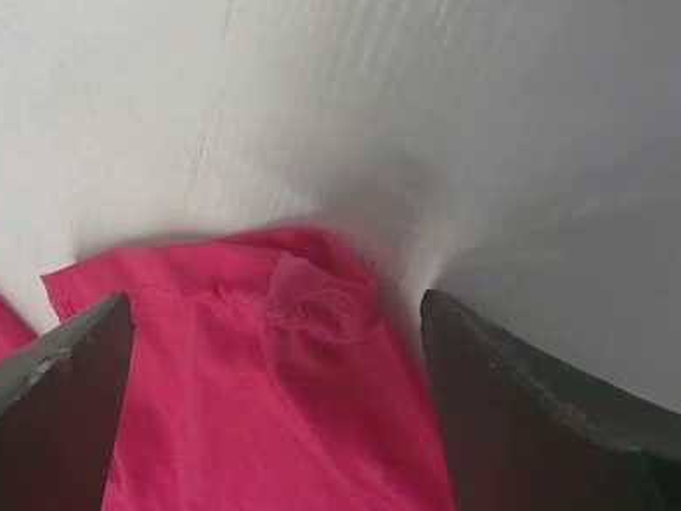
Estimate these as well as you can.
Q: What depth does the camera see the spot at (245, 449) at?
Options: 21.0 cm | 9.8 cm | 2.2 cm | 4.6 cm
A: 21.0 cm
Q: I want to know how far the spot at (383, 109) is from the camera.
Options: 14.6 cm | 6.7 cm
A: 14.6 cm
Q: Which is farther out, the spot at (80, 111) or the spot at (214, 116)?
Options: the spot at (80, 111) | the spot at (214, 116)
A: the spot at (80, 111)
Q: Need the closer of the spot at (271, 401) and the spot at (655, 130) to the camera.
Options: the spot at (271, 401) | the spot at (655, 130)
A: the spot at (655, 130)
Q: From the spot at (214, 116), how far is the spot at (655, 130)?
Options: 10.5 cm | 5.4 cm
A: 10.5 cm
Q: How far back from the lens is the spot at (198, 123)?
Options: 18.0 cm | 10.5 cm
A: 18.0 cm
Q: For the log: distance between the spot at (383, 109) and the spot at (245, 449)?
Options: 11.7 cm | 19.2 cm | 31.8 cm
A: 11.7 cm
